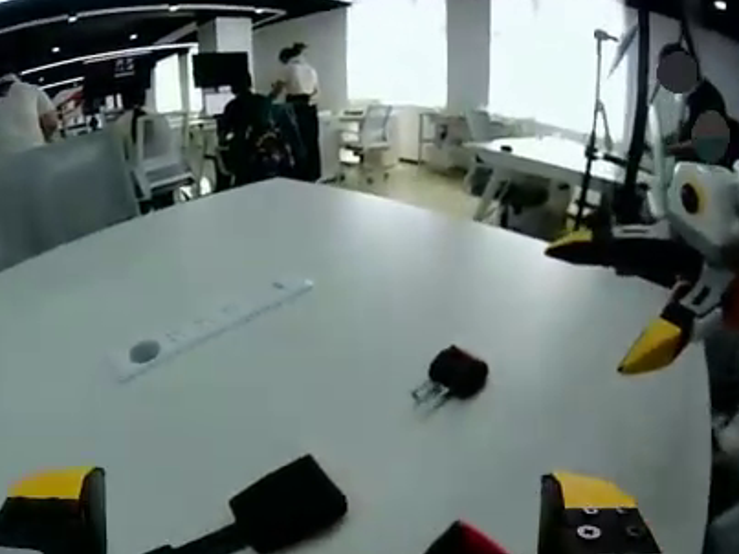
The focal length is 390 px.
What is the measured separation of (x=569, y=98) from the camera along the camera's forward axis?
11.264 feet

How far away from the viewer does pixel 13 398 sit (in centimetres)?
28.6

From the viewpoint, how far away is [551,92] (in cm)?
352.6

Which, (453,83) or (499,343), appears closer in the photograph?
(499,343)

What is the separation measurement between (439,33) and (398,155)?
1675 mm

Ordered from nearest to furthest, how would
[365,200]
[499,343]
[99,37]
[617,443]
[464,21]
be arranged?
[617,443] < [499,343] < [365,200] < [464,21] < [99,37]

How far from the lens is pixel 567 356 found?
416 mm

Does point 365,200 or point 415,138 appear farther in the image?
point 415,138

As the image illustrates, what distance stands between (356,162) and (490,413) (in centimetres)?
439.1

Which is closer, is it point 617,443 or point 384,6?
point 617,443

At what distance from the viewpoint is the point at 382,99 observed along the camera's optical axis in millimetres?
4660

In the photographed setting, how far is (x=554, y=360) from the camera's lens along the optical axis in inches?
16.13

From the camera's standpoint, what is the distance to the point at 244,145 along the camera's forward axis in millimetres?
2825

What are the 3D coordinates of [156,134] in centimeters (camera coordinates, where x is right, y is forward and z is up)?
(-142.9, 225.4, 100.3)

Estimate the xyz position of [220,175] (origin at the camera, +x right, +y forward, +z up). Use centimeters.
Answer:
(-120.9, 297.1, 85.6)

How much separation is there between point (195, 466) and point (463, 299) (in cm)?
39.0

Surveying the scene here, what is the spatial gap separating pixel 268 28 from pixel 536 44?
4.083 meters

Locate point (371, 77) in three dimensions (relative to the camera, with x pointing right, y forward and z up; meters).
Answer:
(0.090, 4.631, 2.605)

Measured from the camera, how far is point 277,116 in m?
2.917

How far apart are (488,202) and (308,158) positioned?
66.65 inches

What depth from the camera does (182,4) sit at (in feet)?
12.977

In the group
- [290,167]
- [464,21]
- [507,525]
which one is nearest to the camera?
[507,525]

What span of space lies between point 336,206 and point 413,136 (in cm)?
411.3
